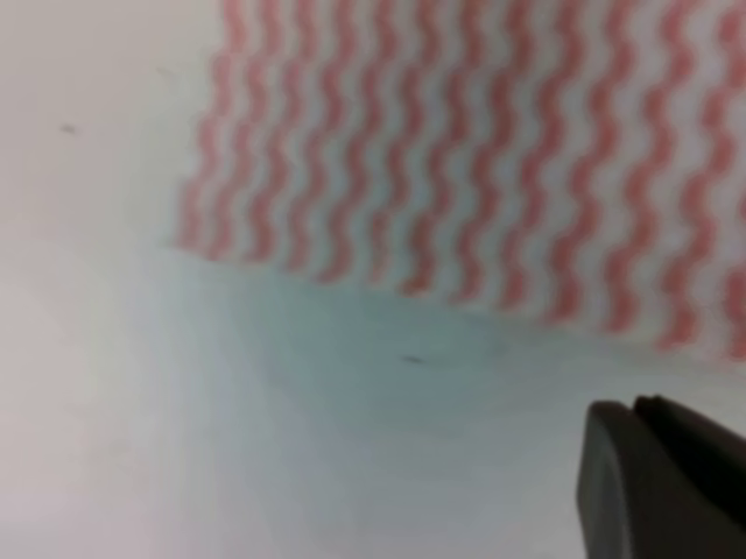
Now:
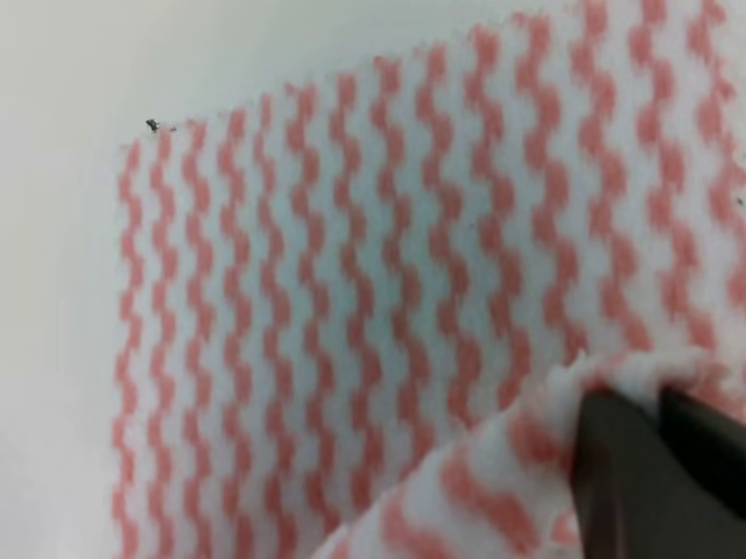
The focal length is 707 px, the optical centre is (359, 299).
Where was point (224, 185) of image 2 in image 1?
out of view
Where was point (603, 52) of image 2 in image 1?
out of view
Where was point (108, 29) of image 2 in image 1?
out of view
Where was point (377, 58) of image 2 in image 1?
out of view
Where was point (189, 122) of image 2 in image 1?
out of view
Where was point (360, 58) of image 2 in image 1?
out of view
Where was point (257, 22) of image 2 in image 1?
out of view
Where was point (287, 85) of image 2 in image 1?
out of view
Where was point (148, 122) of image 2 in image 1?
out of view
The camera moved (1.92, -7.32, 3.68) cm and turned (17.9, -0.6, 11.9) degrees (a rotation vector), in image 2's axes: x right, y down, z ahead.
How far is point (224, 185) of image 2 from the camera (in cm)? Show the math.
In image 1: out of view, so can't triangulate
Estimated depth ≈ 23.2 cm
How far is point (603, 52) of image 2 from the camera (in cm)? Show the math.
In image 1: out of view, so can't triangulate
Estimated depth ≈ 18.8 cm
